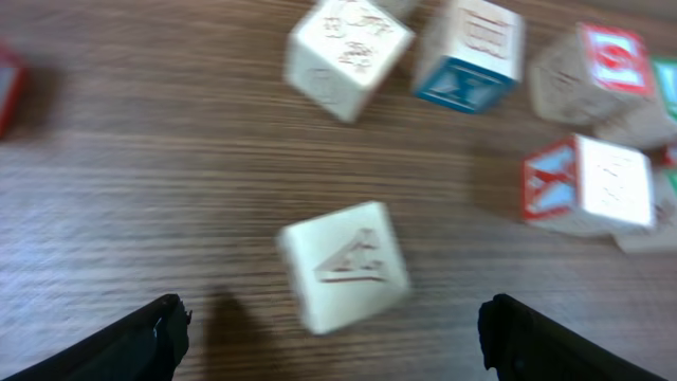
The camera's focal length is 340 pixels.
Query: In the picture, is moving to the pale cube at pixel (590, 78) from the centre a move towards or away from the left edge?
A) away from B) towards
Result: A
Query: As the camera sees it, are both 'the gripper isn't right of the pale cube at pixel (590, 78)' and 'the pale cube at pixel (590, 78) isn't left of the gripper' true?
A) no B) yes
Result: B
